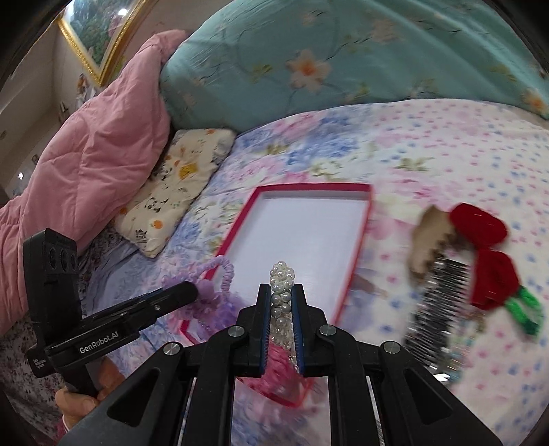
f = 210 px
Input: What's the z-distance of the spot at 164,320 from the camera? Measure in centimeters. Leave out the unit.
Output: 33.9
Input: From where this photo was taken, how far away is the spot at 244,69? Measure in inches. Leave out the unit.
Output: 15.3
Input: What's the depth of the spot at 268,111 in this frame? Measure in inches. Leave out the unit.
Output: 19.0
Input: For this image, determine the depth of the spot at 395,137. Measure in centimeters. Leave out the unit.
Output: 31.9
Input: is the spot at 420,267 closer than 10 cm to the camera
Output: No.
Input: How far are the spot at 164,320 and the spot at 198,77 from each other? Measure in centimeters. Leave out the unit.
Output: 61.3
